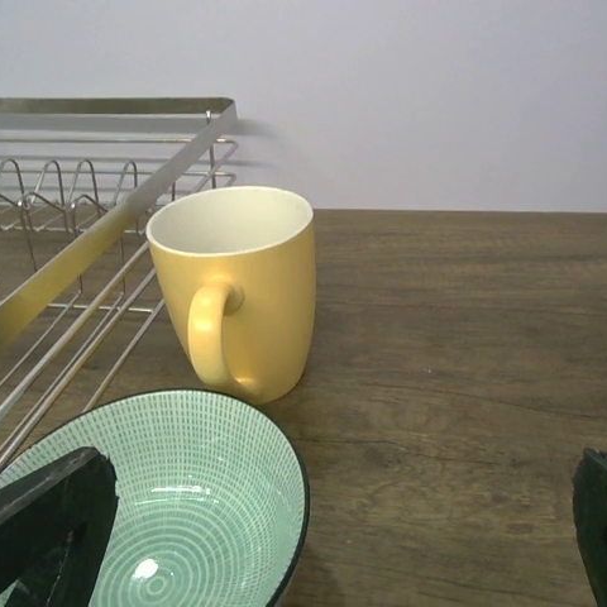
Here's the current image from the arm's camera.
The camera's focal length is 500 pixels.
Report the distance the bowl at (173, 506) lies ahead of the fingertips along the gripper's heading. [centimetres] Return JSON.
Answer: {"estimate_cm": 7.4}
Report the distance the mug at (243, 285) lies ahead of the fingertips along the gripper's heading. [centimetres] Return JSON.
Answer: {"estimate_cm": 12.8}
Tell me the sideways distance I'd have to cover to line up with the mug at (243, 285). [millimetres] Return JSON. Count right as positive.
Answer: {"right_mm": -44}
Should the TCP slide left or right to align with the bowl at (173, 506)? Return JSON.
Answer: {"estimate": "left"}
